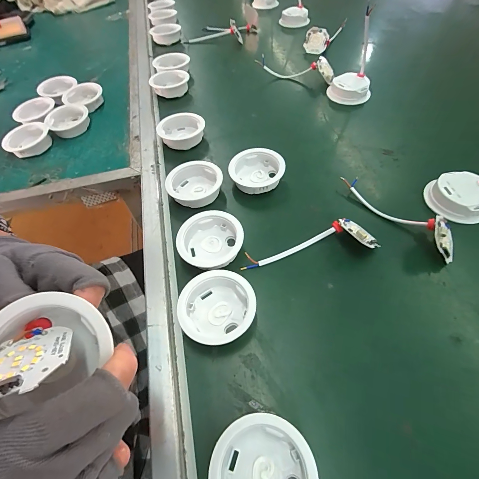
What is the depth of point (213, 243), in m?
0.308
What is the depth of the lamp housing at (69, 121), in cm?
50.4
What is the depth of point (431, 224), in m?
0.319
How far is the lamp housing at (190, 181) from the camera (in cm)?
37.5
